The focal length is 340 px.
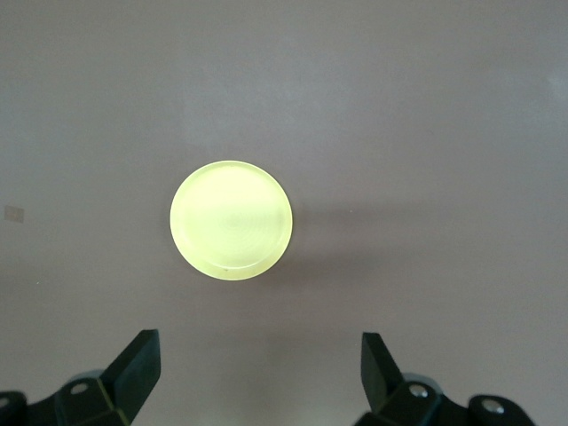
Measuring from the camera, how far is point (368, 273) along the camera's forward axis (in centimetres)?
55.4

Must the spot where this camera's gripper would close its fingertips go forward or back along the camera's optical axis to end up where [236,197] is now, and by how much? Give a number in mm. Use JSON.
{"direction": "forward", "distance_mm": 365}

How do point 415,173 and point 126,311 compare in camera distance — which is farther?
point 126,311

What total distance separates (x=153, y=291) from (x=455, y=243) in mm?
492

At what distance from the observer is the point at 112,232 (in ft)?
1.77

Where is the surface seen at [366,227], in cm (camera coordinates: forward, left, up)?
(54.0, -12.7, -2.1)

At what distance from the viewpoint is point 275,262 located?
532mm

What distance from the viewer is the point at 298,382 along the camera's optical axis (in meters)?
0.59

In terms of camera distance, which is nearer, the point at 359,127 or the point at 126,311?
the point at 359,127

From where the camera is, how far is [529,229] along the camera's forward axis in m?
0.54

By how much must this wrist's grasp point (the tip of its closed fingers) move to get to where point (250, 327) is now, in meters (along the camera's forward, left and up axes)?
(0.406, 0.048, -0.127)

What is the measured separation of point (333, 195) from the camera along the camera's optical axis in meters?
0.53

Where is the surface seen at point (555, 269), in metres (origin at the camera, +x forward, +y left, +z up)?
(0.553, -0.437, -0.089)

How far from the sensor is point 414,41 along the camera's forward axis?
49.2 cm

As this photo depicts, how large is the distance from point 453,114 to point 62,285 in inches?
26.44

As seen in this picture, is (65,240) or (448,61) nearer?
(448,61)

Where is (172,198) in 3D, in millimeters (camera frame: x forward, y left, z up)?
(531, 176, 25)

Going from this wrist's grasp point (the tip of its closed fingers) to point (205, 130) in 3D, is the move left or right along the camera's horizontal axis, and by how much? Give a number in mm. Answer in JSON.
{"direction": "left", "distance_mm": 110}

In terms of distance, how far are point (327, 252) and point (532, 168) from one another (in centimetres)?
34.2

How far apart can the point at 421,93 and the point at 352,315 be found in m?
0.36

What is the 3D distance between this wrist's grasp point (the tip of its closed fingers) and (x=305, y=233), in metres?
0.38

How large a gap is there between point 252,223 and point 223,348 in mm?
222

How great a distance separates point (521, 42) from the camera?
0.49 m

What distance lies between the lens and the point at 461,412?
100 mm

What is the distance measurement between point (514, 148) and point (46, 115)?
707 millimetres
